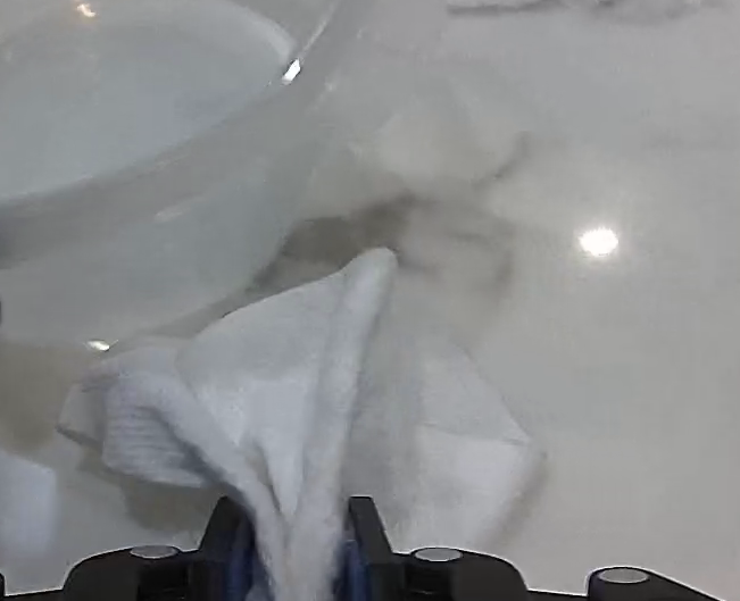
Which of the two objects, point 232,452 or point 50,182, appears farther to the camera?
point 50,182

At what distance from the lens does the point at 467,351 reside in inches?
8.12

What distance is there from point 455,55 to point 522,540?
0.482 ft

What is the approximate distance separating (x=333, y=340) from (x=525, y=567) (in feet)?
0.239

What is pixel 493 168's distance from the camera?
233 mm

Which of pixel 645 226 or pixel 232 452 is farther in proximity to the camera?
pixel 645 226

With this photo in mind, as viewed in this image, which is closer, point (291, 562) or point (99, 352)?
point (291, 562)

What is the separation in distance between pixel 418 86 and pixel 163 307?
10.3cm

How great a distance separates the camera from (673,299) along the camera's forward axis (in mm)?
215

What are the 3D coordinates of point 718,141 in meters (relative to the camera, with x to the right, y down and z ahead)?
(0.107, -0.048, 0.241)

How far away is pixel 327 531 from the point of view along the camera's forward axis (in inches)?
4.90

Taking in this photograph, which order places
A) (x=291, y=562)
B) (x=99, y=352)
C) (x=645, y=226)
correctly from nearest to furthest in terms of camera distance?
(x=291, y=562) < (x=99, y=352) < (x=645, y=226)

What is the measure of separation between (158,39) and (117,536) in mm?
149

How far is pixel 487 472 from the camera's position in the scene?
0.564 ft

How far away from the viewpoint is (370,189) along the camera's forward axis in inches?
9.02

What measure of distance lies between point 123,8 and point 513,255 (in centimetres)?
14.4

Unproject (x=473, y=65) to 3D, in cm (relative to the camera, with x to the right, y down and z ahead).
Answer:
(3.2, -7.2, 25.2)

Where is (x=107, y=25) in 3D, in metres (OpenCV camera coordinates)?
(-0.082, -0.088, 0.250)

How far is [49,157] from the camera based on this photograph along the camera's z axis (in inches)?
8.99

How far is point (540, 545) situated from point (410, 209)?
0.309 feet

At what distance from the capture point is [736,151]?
239 millimetres

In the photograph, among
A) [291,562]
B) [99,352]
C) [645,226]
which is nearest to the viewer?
[291,562]

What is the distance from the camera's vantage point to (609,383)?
203 mm
